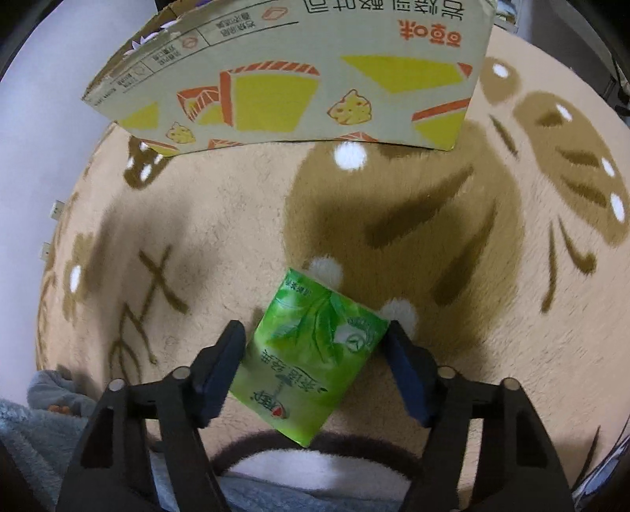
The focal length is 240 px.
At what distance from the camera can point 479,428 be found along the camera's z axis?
8.9cm

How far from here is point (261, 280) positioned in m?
0.134

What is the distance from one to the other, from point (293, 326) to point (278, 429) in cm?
5.1

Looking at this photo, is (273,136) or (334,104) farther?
(273,136)

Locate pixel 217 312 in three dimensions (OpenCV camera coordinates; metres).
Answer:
(-0.058, 0.031, 0.136)

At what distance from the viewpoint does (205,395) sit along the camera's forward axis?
0.066m

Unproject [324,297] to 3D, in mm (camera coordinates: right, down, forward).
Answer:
(4, 15, 99)

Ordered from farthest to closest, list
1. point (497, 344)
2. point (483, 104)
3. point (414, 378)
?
point (483, 104)
point (497, 344)
point (414, 378)

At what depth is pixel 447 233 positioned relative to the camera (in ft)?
0.377

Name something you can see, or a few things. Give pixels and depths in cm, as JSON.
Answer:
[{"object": "box", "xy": [299, 79], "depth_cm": 9.2}, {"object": "rug", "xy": [453, 315], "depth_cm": 10.6}, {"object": "green packet", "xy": [310, 355], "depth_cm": 9.5}]

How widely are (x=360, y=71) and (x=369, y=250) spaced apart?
89mm

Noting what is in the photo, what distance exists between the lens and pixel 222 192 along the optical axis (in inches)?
6.08

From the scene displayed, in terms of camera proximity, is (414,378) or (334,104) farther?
(334,104)

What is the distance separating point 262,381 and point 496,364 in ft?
0.398

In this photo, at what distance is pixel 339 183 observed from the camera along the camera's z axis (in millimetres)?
135

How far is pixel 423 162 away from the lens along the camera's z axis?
125mm

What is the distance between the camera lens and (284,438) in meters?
0.114

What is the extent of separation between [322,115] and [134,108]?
0.129 m
